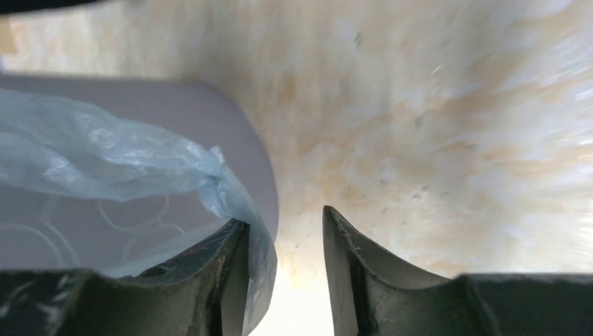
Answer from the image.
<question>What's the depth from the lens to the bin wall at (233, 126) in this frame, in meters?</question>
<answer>0.226</answer>
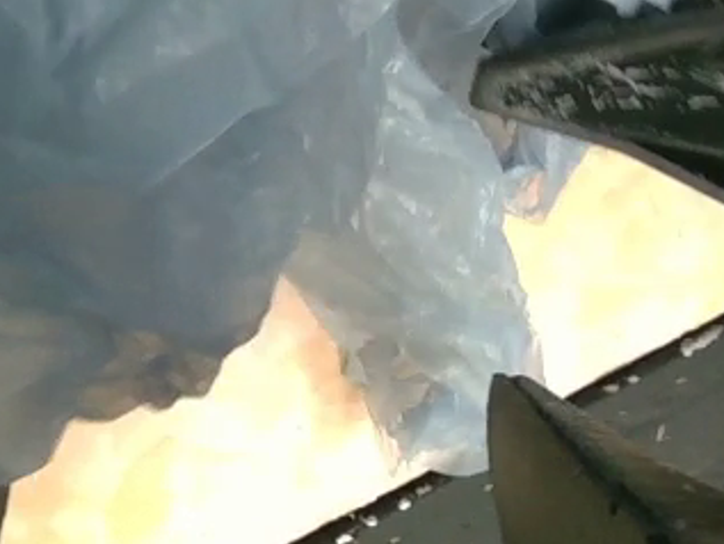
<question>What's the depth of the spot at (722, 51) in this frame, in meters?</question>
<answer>0.148</answer>
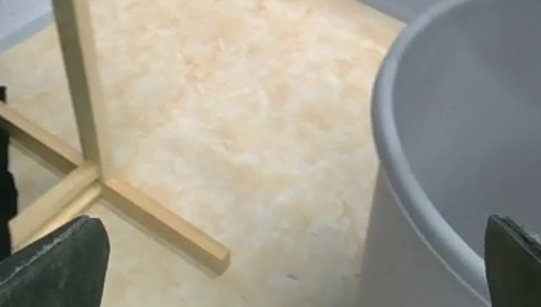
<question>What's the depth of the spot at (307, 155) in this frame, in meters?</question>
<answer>0.640</answer>
